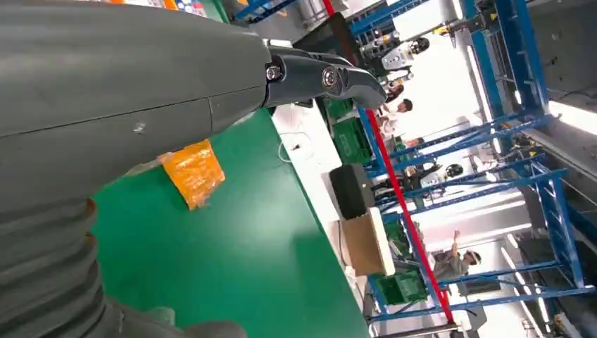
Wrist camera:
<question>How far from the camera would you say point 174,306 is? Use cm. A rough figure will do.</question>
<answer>37 cm</answer>
